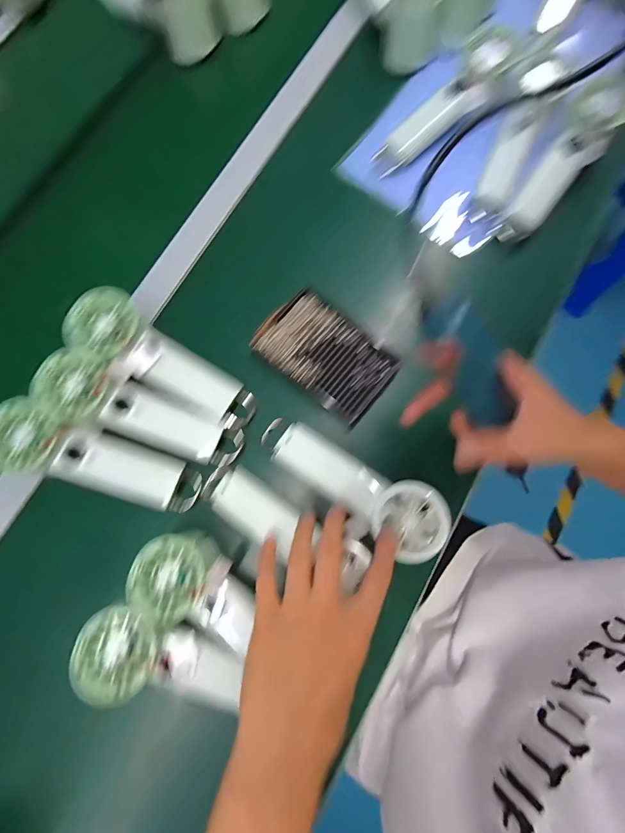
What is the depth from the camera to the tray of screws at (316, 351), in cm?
39.0
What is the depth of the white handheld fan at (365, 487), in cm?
34.2
